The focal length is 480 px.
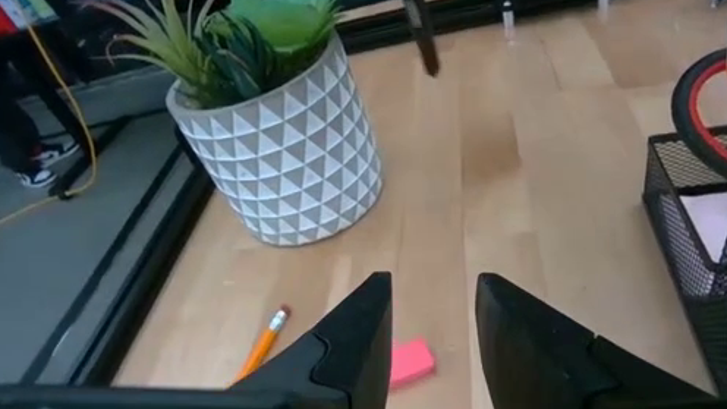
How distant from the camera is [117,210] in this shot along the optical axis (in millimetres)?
2122

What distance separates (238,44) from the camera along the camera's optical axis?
0.942ft

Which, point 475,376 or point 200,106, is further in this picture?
point 200,106

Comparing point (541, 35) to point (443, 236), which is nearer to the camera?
point (443, 236)

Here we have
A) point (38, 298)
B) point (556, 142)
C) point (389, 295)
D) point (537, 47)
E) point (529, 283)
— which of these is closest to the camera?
point (389, 295)

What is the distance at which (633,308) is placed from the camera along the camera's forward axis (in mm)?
254

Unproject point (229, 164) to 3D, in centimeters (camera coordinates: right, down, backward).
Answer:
(-9.0, -2.6, -32.2)

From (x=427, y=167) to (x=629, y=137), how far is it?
0.158 meters

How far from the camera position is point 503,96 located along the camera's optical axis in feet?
1.476

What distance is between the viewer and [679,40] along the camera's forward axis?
0.438 meters

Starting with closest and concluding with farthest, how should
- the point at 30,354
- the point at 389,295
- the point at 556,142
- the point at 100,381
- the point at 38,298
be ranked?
1. the point at 389,295
2. the point at 100,381
3. the point at 556,142
4. the point at 30,354
5. the point at 38,298

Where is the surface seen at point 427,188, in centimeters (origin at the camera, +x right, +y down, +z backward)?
(5.1, -1.3, -38.1)

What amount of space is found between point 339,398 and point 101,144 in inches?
121.14

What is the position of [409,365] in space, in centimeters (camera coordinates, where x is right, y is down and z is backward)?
(2.6, 9.0, -26.2)

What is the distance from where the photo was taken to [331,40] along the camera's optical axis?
318 mm

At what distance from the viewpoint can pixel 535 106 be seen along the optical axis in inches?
16.64

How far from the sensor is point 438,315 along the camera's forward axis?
0.287 metres

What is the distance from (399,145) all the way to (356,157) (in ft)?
0.329

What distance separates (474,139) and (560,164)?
0.264ft

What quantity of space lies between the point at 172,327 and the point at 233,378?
0.254 feet

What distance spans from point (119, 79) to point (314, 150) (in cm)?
369.9

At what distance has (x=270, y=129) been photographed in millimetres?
302

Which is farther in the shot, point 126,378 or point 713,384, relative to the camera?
point 126,378
